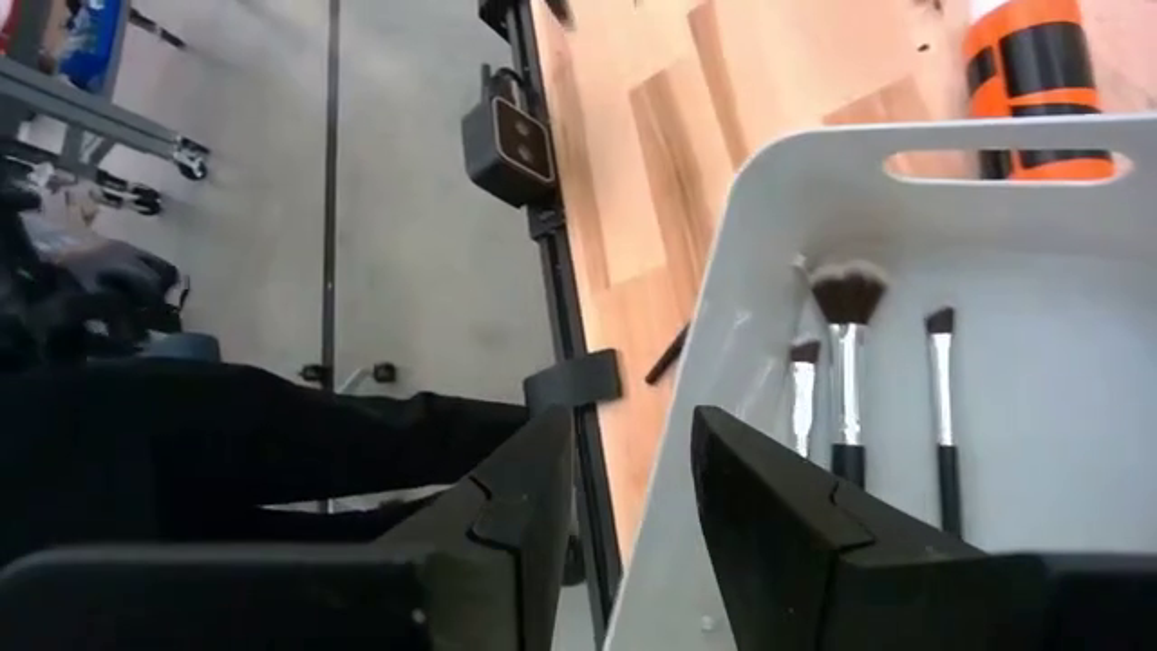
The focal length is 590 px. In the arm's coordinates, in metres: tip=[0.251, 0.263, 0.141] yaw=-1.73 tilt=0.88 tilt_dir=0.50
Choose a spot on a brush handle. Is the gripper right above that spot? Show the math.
Brush handle: at (850, 458)
Going straight down, the gripper lands at: (841, 470)
Error right in the image ≈ 0.007 m
Error up in the image ≈ 0.003 m
Image right, in the arm's axes = (cos(yaw), sin(yaw)) = (cos(-1.73), sin(-1.73)) = (-0.159, -0.987)
Image up, in the arm's axes = (-sin(yaw), cos(yaw)) = (0.987, -0.159)
Move = error right × image right + error up × image up = 0.007 × (-0.159, -0.987) + 0.003 × (0.987, -0.159) = (0.002, -0.007) m
Target = tip + move = (0.251, 0.263) + (0.002, -0.007) = (0.253, 0.256) m
Distance to move = √(0.002² + (-0.007)²) = 0.007 m
Lined up (within 0.02 m)? 0.007 < 0.02, so yes
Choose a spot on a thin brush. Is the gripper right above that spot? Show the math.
Thin brush: at (805, 351)
Going straight down, the gripper lands at: (841, 470)
Error right in the image ≈ -0.006 m
Error up in the image ≈ 0.047 m
Image right, in the arm's axes = (cos(yaw), sin(yaw)) = (cos(-1.73), sin(-1.73)) = (-0.159, -0.987)
Image up, in the arm's axes = (-sin(yaw), cos(yaw)) = (0.987, -0.159)
Move = error right × image right + error up × image up = -0.006 × (-0.159, -0.987) + 0.047 × (0.987, -0.159) = (0.047, -0.002) m
Target = tip + move = (0.251, 0.263) + (0.047, -0.002) = (0.298, 0.261) m
Distance to move = √(0.047² + (-0.002)²) = 0.047 m
Lined up (within 0.02 m)? 0.047 ≥ 0.02, so no
